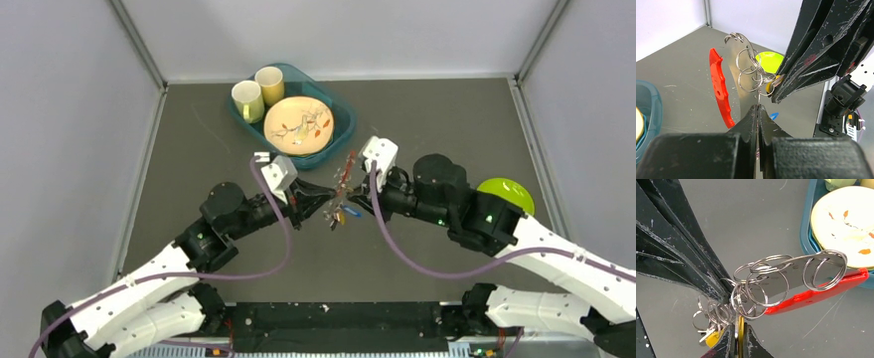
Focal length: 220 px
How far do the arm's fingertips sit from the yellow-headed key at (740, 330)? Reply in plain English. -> From the end effector fingertips to the yellow-headed key at (740, 330) it is 21 mm.
